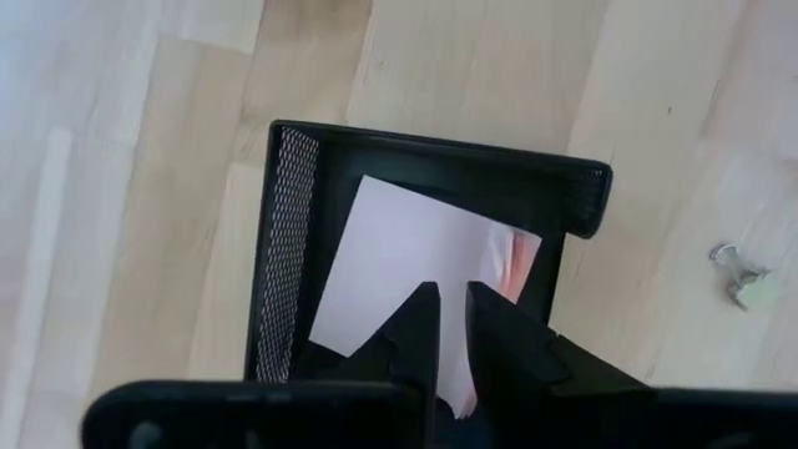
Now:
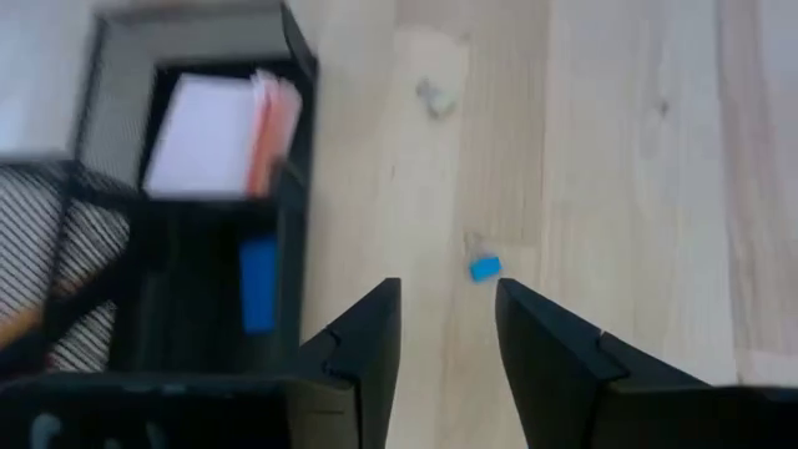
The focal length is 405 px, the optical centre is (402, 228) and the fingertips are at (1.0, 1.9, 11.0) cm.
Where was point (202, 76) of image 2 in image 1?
[394, 185]
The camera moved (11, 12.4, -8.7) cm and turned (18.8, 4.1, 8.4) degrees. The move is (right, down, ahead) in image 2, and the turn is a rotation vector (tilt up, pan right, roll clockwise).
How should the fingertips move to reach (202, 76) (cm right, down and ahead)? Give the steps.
Match in image 1: (394, 185)
Lens distortion: small
With the camera's turn undone = (394, 185) rotated by (-18.8, -4.1, -8.4) degrees = (368, 323)
Shift in y = 323 - 76 = 247 px
Pixels from centre = 323 - 228 = 95 px
Depth = (focal length * move down - pixels from centre * move ahead) / shift = (405 * 12.4 - 95 * (-8.7)) / 247 = (5022 - (-826.5)) / 247 = 5848.5 / 247 = 23.7 cm
Right of the camera = (x - centre x) * depth / focal length = (202 - 402) * 23.7 / 405 = -11.7 cm
Down from the camera = (y - centre y) * depth / focal length = (76 - 228) * 23.7 / 405 = -8.9 cm
From the fingertips = (right, down, depth) - fingertips = (-11.7, -8.9, 23.7) - (1.0, 1.9, 11.0) = (-12.7, -10.8, 12.7) cm
Is that point where the fingertips would close? no
